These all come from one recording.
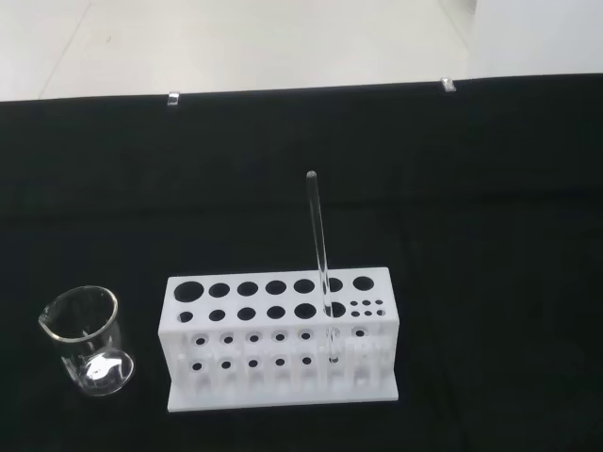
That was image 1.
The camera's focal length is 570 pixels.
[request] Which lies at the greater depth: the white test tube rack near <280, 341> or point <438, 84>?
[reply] Point <438, 84>.
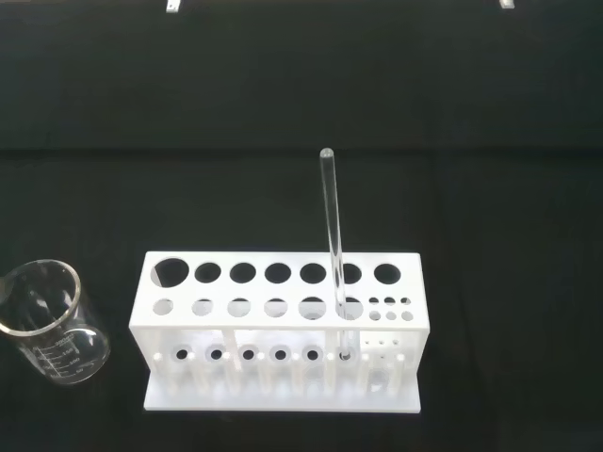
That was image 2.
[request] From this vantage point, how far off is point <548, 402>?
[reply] Approximately 48.3 cm.
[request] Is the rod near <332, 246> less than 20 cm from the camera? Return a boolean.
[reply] False
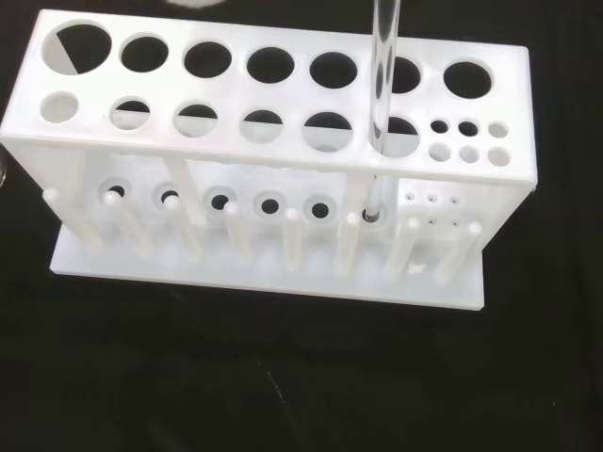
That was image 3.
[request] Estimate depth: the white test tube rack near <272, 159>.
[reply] Approximately 23.9 cm.
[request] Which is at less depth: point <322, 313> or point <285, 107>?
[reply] Point <285, 107>.
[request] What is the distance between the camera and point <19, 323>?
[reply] Approximately 29.9 cm.
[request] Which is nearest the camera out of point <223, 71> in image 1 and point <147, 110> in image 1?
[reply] Point <147, 110> in image 1.
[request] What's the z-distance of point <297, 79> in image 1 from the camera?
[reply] Approximately 252.1 cm.
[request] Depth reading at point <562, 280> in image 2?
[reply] Approximately 55.8 cm.
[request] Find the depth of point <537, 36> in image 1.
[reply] Approximately 133.5 cm.
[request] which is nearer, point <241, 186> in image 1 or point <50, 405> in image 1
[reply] Point <50, 405> in image 1.
